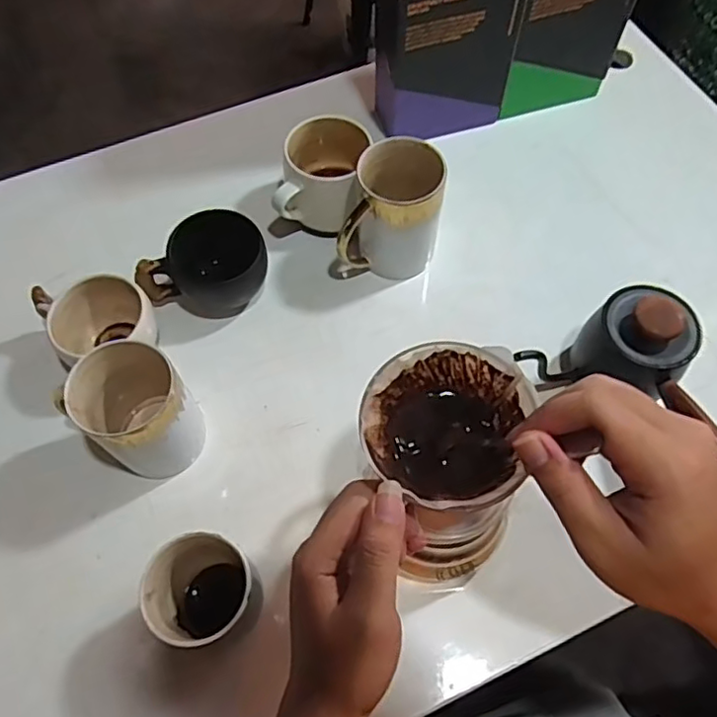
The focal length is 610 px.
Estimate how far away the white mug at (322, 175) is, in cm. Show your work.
Endpoints: (334, 115), (308, 231)
Real span ~ 10.9 cm
Apparent span = sqrt((334 - 308)**2 + (231 - 115)**2) = 119 px
Distance from the camera = focal length * real span / apparent span = 610 * 10.9 / 119 = 55.9 cm
